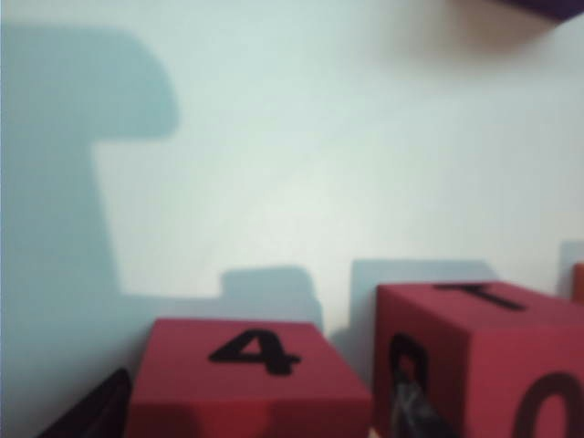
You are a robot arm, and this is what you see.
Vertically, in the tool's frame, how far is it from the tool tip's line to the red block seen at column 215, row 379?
up: 0.7 cm
